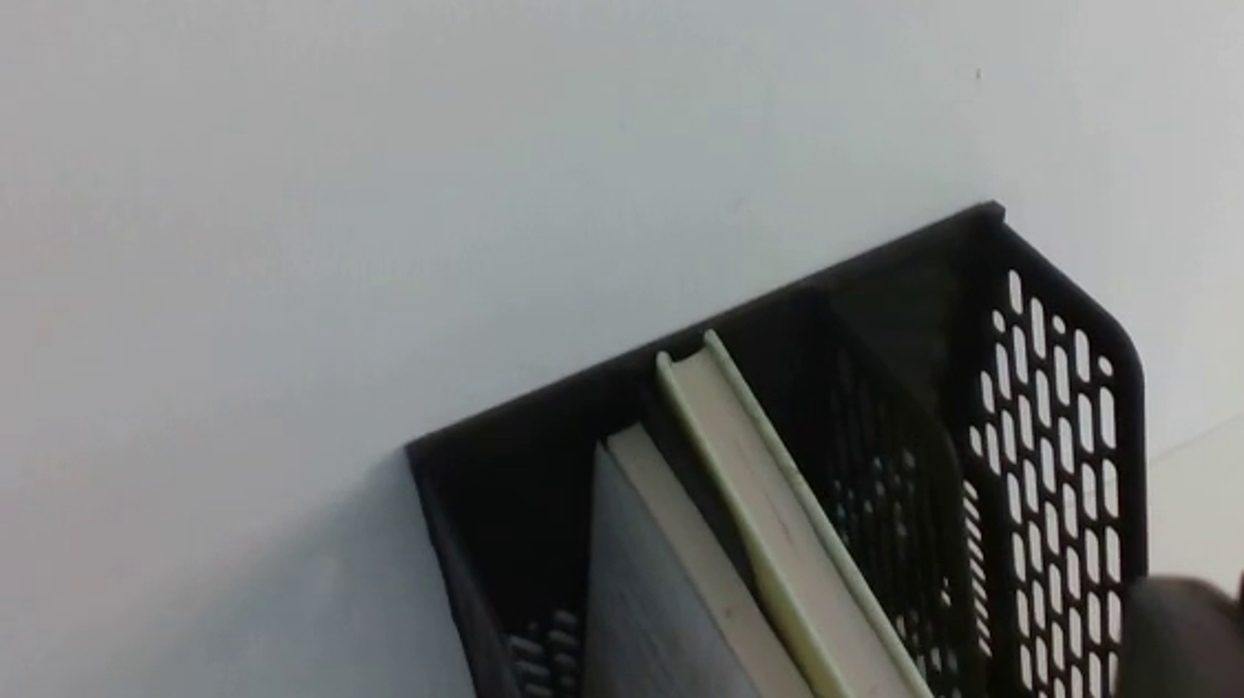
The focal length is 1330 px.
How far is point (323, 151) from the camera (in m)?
0.35
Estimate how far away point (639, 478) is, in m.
0.46
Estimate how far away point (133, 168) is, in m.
0.33
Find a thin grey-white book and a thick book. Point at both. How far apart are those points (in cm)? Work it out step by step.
Thin grey-white book: at (675, 674), depth ~ 47.4 cm
Thick book: at (805, 586), depth ~ 41.6 cm
Difference across the image ~ 5.9 cm
Depth difference = 47.4 - 41.6 = 5.8 cm
Straight-line distance = sqrt(difference across the image**2 + depth difference**2) = sqrt(5.9**2 + 5.8**2) = 8.3 cm
